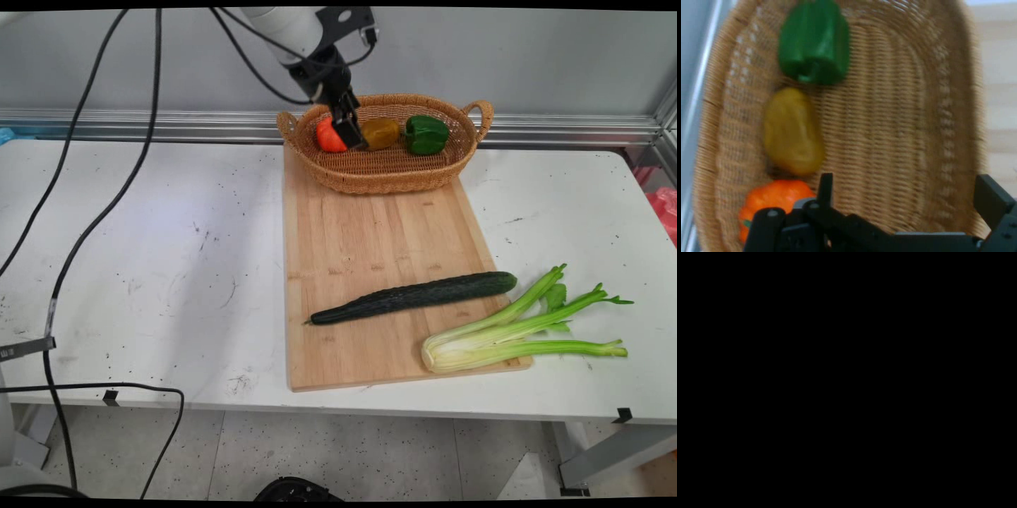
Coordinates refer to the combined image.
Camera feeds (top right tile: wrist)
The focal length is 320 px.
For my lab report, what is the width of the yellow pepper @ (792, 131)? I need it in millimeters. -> 59
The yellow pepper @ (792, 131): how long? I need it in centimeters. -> 9.4
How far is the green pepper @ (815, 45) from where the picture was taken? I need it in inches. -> 12.3
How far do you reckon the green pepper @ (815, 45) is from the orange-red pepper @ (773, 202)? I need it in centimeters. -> 16.0
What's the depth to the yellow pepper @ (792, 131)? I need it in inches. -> 12.4
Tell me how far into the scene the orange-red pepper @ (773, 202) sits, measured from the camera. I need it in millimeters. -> 309
